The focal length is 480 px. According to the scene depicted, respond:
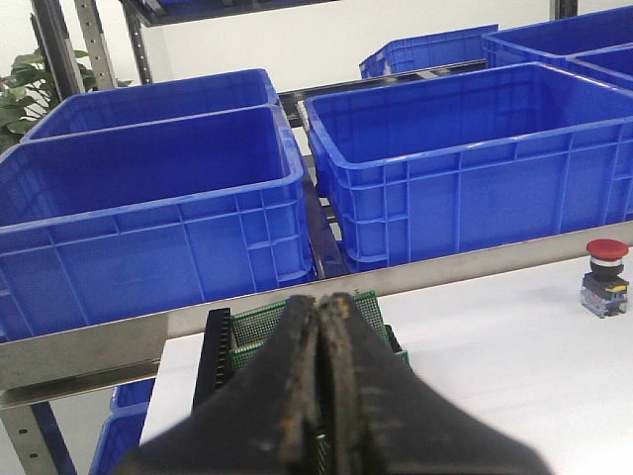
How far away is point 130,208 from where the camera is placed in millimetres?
530

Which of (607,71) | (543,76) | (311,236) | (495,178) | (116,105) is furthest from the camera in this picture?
(116,105)

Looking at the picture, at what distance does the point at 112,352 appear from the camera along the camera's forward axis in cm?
60.2

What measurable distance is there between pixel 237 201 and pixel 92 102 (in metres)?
0.686

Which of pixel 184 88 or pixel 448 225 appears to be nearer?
pixel 448 225

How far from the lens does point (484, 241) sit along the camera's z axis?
2.087ft

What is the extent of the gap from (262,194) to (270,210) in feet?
0.076

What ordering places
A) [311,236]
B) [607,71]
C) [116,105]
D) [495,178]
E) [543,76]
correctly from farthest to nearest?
[116,105], [543,76], [607,71], [311,236], [495,178]

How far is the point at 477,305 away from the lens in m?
0.575

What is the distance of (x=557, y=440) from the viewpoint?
384 millimetres

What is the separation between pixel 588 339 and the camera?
0.490 m

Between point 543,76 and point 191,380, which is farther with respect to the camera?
point 543,76

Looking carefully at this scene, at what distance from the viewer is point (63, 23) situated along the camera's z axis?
119.1 cm

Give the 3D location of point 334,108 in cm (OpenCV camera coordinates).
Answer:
(3.0, -18.3, 82.9)

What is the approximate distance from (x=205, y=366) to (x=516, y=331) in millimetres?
329

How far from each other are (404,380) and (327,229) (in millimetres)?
638

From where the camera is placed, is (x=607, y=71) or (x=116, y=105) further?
(x=116, y=105)

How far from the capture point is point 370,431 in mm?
65

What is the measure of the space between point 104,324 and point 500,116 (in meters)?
0.729

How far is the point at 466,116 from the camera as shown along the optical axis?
87.3 cm

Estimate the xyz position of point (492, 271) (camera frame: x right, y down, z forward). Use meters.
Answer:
(0.229, 0.074, 0.639)

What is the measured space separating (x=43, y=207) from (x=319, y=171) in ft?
1.487

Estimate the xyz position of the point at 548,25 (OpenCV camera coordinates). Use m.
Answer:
(0.549, -0.452, 1.162)
